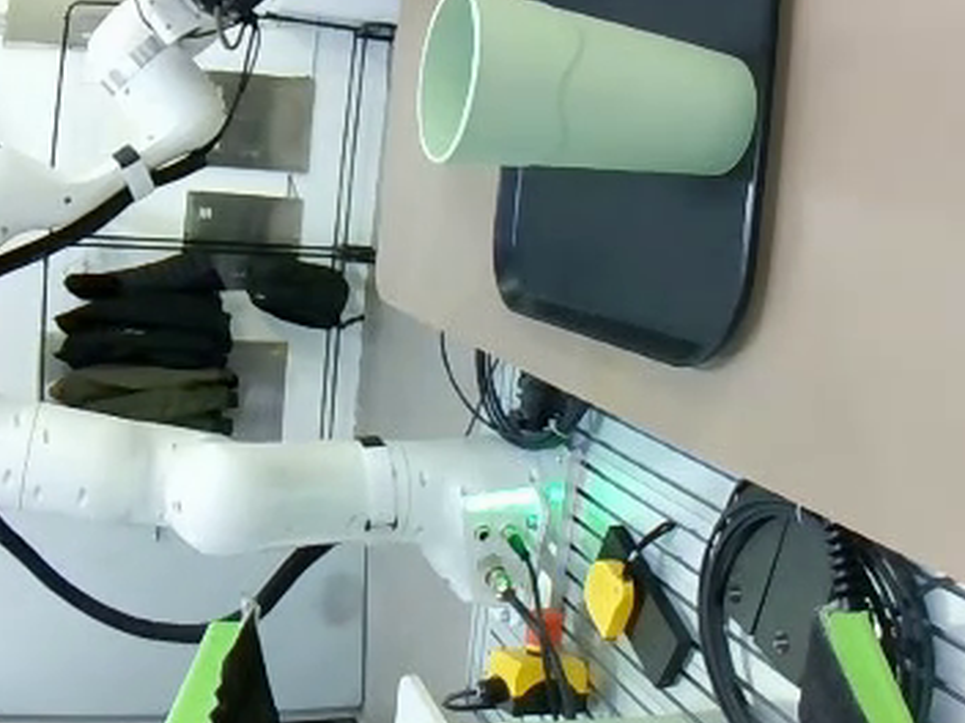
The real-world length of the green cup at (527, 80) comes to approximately 17.3 cm.
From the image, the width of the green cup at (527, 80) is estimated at 7.3 cm.
